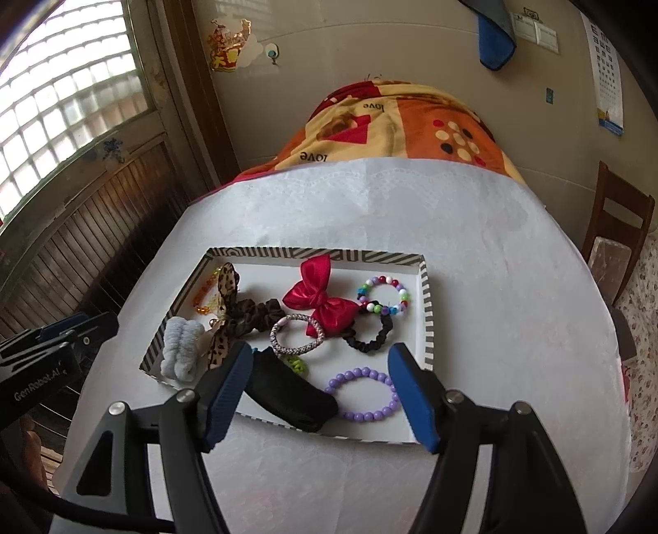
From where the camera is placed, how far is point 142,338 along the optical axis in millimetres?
320

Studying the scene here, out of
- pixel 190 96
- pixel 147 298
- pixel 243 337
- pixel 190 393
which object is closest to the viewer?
pixel 190 393

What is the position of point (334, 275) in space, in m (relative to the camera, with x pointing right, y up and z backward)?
(0.023, 0.006, -0.344)

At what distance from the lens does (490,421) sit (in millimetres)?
61

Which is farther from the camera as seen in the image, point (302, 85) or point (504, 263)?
point (302, 85)

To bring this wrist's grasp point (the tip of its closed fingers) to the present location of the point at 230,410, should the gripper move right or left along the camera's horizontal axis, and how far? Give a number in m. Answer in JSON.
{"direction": "left", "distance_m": 0.035}

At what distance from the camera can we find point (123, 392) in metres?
0.26

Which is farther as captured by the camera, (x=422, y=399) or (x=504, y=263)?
(x=504, y=263)

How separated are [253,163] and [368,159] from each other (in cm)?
52.5

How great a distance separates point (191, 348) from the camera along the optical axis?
26.5 centimetres

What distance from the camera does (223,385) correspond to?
0.271ft

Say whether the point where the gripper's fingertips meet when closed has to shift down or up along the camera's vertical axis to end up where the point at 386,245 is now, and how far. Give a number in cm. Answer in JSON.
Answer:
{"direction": "up", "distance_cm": 8.9}

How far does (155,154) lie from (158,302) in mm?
421

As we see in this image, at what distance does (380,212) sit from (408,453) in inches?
12.90

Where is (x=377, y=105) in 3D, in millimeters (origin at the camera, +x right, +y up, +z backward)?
(146, 430, -498)

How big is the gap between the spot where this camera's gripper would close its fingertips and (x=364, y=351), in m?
0.14

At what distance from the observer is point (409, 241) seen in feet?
1.16

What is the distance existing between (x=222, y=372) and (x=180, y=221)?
1.770 feet

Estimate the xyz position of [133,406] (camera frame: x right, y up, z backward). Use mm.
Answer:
(-251, -172, -242)

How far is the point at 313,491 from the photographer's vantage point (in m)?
0.17

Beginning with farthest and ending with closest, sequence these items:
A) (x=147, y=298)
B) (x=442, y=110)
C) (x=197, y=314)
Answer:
(x=442, y=110) > (x=147, y=298) > (x=197, y=314)

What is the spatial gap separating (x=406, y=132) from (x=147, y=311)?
61.4cm

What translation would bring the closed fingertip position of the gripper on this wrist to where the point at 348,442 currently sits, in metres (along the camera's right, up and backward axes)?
(0.028, -0.117, -0.073)

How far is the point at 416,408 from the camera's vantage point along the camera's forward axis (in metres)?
0.08

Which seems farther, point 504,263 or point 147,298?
point 147,298

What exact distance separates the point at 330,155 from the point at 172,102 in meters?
0.51

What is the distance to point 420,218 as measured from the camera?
36.0 centimetres
